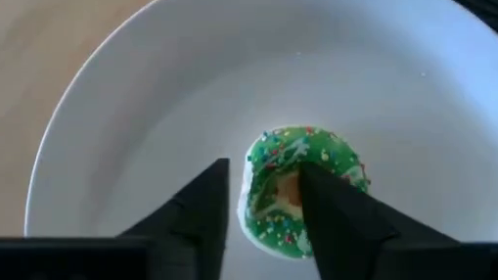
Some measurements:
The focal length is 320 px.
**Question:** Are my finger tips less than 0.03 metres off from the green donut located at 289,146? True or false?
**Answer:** true

